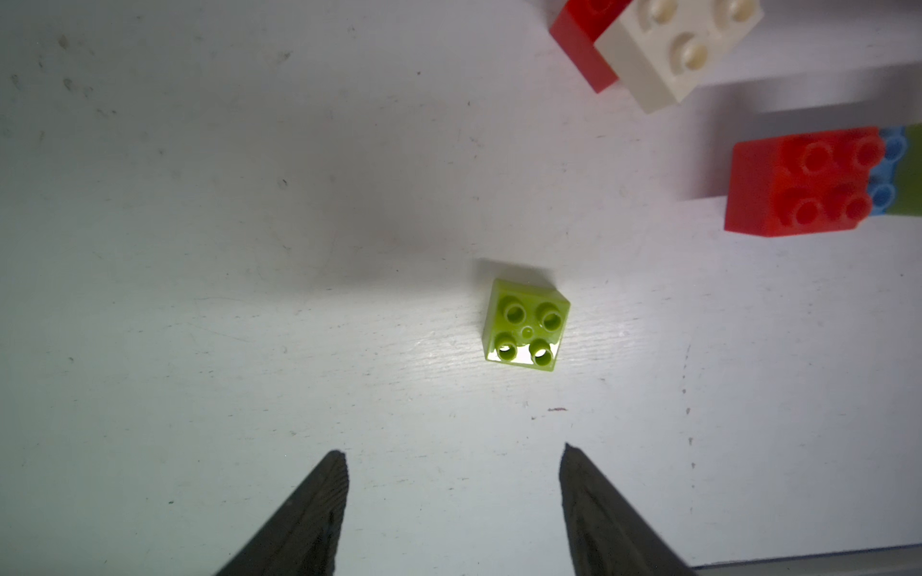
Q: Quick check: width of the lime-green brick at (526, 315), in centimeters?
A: 3.3cm
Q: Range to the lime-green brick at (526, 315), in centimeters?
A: 13.7cm
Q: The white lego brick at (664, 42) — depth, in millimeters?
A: 99mm
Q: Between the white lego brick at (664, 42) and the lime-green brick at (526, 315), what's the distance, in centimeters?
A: 9.6cm
